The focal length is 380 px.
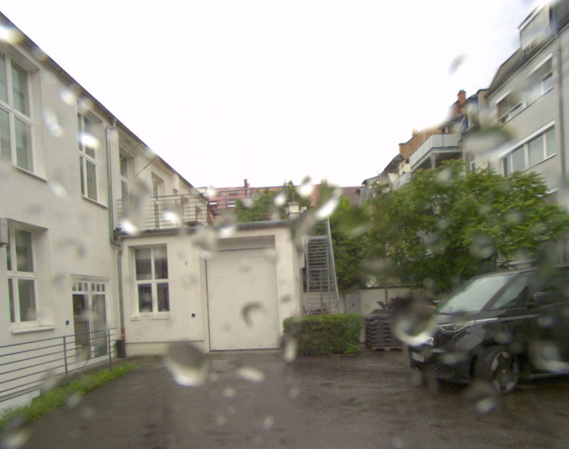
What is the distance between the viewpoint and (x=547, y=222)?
614 inches

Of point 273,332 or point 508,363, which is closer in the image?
point 508,363

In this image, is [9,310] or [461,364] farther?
[9,310]

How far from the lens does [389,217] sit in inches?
730

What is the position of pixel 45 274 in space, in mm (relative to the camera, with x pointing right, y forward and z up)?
(-5826, 9074, -1229)

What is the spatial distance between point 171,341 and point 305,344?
15.8ft

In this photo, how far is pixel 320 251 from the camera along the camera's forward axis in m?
19.3

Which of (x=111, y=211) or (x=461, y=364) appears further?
(x=111, y=211)

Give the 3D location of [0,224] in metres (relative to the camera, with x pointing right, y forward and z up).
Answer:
(-5.94, 7.97, -0.03)

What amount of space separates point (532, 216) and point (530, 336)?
11.9 metres

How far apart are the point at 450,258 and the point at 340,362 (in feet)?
39.1

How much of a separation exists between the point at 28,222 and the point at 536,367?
33.7ft

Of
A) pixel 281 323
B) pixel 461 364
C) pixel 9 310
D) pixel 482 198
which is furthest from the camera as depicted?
pixel 482 198

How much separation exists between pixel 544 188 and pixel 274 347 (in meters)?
13.6

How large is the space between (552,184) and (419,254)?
7.40 metres

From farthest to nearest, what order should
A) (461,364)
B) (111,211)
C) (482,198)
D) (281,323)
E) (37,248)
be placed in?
(482,198) → (111,211) → (281,323) → (37,248) → (461,364)

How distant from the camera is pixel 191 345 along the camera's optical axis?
11656mm

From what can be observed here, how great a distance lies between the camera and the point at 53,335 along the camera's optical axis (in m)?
8.87

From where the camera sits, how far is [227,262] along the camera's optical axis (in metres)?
12.8

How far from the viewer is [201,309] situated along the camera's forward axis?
11797 mm

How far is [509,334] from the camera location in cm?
532

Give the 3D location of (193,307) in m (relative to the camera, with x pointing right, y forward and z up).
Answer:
(-2.89, 11.81, -2.63)

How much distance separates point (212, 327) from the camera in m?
12.4
